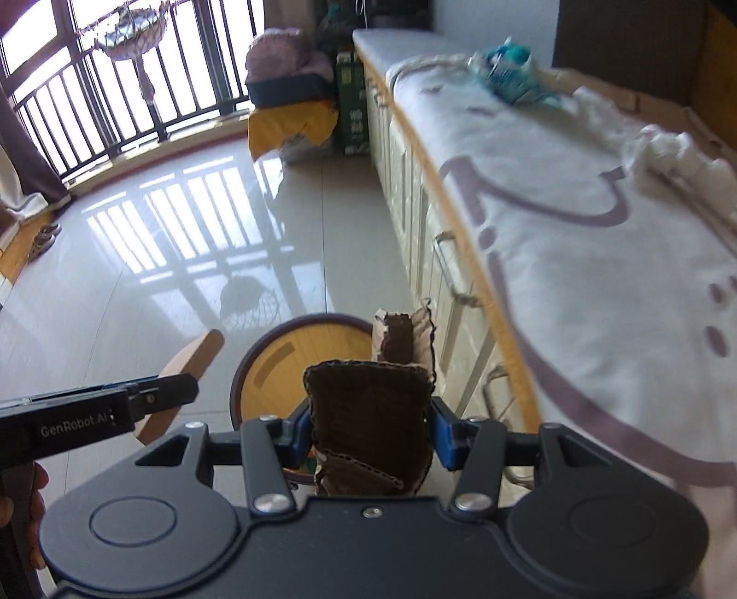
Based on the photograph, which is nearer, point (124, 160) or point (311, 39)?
point (311, 39)

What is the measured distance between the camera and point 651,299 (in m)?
0.134

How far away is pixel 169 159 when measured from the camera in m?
1.545

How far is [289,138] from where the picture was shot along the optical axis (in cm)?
111.7

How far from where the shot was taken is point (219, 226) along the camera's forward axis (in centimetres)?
109.3

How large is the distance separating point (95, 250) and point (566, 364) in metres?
1.685

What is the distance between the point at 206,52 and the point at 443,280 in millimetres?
1815

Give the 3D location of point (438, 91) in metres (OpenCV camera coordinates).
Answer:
(0.063, -0.232, 0.289)

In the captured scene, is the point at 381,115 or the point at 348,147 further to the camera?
the point at 348,147

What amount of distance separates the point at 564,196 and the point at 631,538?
0.198m

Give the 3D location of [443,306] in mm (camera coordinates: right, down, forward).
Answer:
(91, -20, 457)

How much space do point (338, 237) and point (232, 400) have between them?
667 millimetres

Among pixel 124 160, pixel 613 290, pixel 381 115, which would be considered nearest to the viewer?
pixel 613 290

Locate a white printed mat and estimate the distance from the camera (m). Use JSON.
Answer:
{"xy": [599, 257], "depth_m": 0.151}

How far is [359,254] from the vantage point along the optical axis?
938 millimetres

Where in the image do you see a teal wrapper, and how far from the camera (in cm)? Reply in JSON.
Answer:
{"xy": [509, 71], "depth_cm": 23.6}

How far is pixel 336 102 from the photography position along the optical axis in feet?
3.583

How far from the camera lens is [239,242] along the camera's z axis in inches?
40.38

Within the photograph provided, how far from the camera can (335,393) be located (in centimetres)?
11.9
